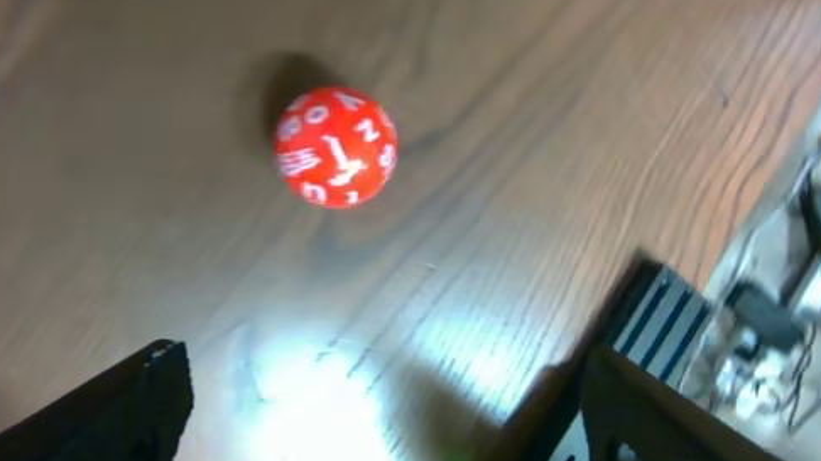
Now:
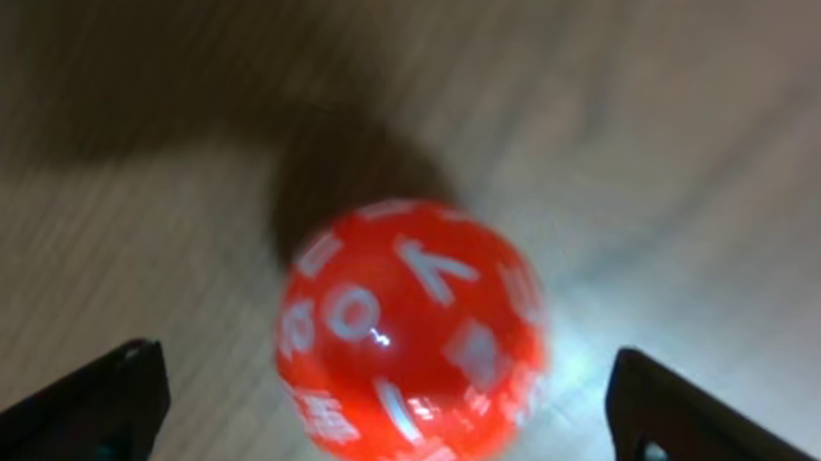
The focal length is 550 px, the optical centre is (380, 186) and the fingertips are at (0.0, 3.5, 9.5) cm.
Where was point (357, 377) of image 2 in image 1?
[318, 137]
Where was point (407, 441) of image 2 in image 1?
[339, 163]
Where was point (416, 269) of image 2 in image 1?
[342, 100]
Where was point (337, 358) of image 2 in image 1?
[310, 130]
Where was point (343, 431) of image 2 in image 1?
[312, 162]
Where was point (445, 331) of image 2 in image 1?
[354, 120]
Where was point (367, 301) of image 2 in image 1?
[322, 110]
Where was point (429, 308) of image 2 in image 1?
[348, 112]
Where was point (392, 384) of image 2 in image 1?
[333, 139]
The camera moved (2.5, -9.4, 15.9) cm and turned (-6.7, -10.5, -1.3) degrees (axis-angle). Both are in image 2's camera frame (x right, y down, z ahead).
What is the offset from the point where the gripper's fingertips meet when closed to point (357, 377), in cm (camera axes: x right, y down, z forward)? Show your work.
In image 1: (318, 137)
Lens distortion: small
With the camera's turn undone = (318, 137) rotated by (6.7, 10.5, 1.3) degrees = (421, 71)
Disparity in y = 71 - 377 = -306 px
Pixels from centre = 71 - 186 = -115 px
Depth = (focal length × move down - pixels from centre × move ahead) / disparity = (550 × (-9.4) - (-115) × 15.9) / (-306) = (-5170 - (-1828.5)) / (-306) = -3341.5 / (-306) = 10.9 cm
Right of the camera = (x - centre x) × depth / focal length = (357 - 380) × 10.9 / 550 = -0.5 cm
Down from the camera = (y - centre y) × depth / focal length = (377 - 186) × 10.9 / 550 = 3.8 cm
From the fingertips = (right, down, depth) - fingertips = (-0.5, 3.8, 10.9) - (0.0, 3.5, 9.5) = (-0.5, 0.3, 1.4) cm
Between the fingers? maybe
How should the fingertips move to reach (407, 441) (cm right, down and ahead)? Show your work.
In image 1: (339, 163)
Lens distortion: small
With the camera's turn undone = (339, 163) rotated by (6.7, 10.5, 1.3) degrees = (442, 98)
Disparity in y = 98 - 441 = -343 px
Pixels from centre = 98 - 186 = -88 px
Depth = (focal length × move down - pixels from centre × move ahead) / disparity = (550 × (-9.4) - (-88) × 15.9) / (-343) = (-5170 - (-1399.2)) / (-343) = -3770.8 / (-343) = 11.0 cm
Right of the camera = (x - centre x) × depth / focal length = (407 - 380) × 11.0 / 550 = 0.5 cm
Down from the camera = (y - centre y) × depth / focal length = (441 - 186) × 11.0 / 550 = 5.1 cm
From the fingertips = (right, down, depth) - fingertips = (0.5, 5.1, 11.0) - (0.0, 3.5, 9.5) = (0.5, 1.6, 1.5) cm
Between the fingers? no
